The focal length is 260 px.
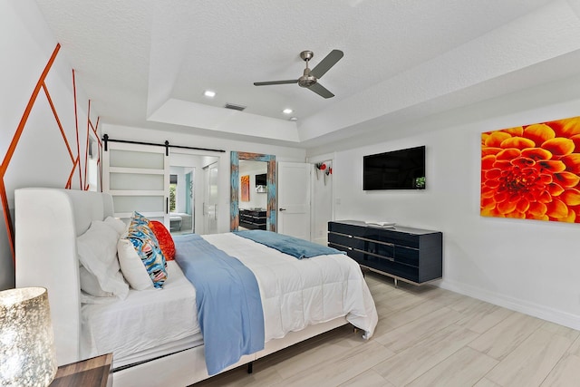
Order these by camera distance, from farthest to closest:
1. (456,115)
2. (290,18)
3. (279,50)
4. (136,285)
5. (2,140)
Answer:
(456,115) → (279,50) → (290,18) → (136,285) → (2,140)

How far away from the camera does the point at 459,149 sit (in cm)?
330

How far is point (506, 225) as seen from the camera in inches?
114

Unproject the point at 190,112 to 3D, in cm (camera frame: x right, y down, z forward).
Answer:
(-163, -133, 424)

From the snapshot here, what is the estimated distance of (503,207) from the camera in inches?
114

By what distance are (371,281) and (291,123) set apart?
10.9ft

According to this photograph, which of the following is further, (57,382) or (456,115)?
(456,115)

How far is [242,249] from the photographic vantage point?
8.74ft

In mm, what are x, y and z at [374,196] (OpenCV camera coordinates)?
(1470, 47, 4473)

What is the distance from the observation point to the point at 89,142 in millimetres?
3127

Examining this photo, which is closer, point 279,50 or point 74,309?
point 74,309

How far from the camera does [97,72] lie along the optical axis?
7.77ft

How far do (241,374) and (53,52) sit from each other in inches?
105

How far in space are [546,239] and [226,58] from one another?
3.81 m

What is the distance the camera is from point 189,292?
163 centimetres

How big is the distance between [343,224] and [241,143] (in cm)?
265

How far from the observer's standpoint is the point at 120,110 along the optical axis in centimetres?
345

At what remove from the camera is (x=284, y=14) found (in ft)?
6.95

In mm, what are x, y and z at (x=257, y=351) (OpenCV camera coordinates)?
(-214, 1047, 1711)

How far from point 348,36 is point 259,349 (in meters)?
2.72

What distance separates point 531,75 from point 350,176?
292cm

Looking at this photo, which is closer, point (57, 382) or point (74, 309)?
point (57, 382)

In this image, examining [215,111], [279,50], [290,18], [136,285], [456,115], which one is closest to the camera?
[136,285]
